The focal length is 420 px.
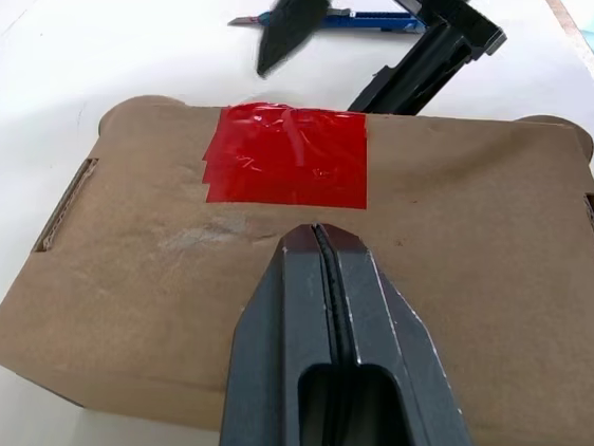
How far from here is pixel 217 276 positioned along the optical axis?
0.10 meters

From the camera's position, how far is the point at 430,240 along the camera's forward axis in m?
0.11

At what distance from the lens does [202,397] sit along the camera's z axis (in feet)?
0.30

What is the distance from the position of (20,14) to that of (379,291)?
0.41 m

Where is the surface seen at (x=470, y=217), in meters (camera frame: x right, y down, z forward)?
(0.046, -0.002, 0.113)

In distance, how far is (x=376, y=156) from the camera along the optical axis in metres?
0.13

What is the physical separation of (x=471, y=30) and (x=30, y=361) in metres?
0.17

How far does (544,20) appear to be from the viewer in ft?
0.94

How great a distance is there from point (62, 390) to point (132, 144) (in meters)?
0.08

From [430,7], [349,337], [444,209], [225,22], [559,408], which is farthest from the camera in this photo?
[225,22]

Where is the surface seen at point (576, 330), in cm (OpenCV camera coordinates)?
(6.3, 2.4, 9.5)

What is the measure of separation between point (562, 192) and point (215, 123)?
0.11 meters

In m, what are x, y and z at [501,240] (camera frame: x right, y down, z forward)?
(0.052, 0.004, 0.109)

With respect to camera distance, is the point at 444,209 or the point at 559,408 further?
the point at 444,209

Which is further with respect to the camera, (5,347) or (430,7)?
(430,7)

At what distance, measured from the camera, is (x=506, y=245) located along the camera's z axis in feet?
0.35

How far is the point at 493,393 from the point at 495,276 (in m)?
0.03

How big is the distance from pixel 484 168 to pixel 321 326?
0.275 feet

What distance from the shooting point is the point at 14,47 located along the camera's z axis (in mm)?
306

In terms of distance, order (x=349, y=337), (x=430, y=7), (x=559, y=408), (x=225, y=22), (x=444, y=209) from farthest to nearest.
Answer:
1. (x=225, y=22)
2. (x=430, y=7)
3. (x=444, y=209)
4. (x=559, y=408)
5. (x=349, y=337)

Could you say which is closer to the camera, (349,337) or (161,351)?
(349,337)

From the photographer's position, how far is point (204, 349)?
0.301ft

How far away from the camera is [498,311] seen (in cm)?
9.8
